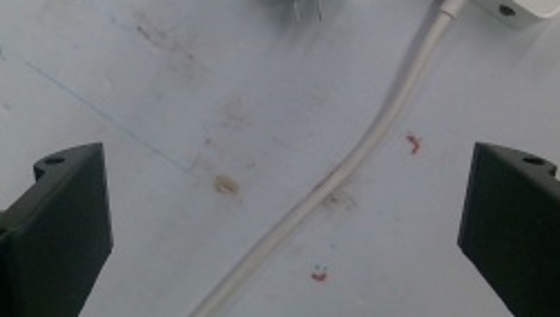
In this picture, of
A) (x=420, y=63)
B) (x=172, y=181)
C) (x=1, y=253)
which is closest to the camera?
(x=1, y=253)

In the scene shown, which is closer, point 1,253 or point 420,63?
point 1,253

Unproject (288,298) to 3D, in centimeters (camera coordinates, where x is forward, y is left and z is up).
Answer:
(29.8, -0.5, -8.6)

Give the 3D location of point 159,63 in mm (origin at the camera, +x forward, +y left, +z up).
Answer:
(290, 73, 57)

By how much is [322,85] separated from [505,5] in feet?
0.332

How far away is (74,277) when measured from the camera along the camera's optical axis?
3.45 inches

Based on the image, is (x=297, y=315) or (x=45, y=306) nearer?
(x=45, y=306)

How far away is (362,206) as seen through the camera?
0.290 m

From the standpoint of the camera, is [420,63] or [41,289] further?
[420,63]

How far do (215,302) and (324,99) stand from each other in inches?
5.58

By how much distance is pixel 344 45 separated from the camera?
28.3cm

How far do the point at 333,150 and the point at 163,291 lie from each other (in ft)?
0.454

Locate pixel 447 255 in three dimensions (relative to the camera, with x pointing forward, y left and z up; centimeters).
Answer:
(29.0, -9.7, -5.7)

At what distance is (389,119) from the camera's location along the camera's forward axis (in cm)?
28.0

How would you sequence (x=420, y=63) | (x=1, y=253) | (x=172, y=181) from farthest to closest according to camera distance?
(x=172, y=181) > (x=420, y=63) > (x=1, y=253)

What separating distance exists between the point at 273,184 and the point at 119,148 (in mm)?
99

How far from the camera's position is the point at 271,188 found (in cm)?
29.3

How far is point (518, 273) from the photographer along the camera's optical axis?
9.5 centimetres

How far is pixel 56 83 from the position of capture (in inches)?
11.65

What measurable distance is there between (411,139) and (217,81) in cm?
11.8

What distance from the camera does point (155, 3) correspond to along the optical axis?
0.288 m

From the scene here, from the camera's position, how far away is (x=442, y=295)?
0.959ft

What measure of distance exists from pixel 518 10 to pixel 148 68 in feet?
0.670
